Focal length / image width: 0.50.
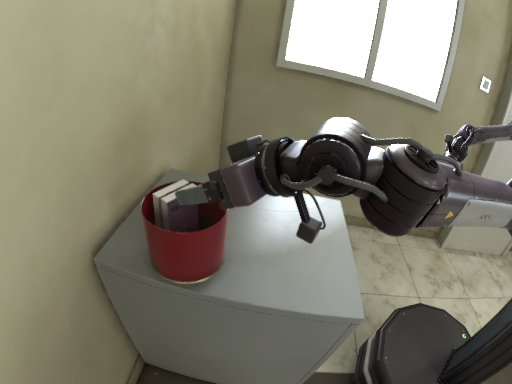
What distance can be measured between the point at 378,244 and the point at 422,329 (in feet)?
2.791

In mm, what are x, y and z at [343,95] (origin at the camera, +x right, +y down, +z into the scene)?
(476, -525, 1279)

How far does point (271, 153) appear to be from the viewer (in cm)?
26.7

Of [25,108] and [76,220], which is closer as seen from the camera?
[25,108]

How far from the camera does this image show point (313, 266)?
0.525m

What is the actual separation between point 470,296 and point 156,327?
1.785 metres

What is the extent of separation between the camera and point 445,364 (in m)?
0.586

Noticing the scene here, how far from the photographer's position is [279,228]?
0.620 meters

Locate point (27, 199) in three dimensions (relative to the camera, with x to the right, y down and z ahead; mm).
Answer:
(-333, 11, 271)

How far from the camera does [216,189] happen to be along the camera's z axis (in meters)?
0.290

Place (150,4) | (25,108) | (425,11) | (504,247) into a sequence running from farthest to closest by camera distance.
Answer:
(504,247), (425,11), (150,4), (25,108)

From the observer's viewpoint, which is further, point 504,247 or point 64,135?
point 504,247

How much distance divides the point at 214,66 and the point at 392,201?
1.061 meters

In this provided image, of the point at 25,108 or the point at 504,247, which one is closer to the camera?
the point at 25,108

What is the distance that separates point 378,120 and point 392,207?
1.311m

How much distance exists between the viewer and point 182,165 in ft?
3.109

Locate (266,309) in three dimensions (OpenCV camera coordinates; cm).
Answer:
(1.9, 21.0, 42.9)

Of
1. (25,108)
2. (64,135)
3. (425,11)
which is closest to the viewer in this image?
(25,108)

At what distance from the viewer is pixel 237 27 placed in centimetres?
116.6

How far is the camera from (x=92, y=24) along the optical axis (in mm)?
307

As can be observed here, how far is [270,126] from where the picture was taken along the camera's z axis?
4.704 ft

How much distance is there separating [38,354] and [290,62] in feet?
4.735

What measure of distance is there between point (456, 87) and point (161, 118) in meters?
1.568
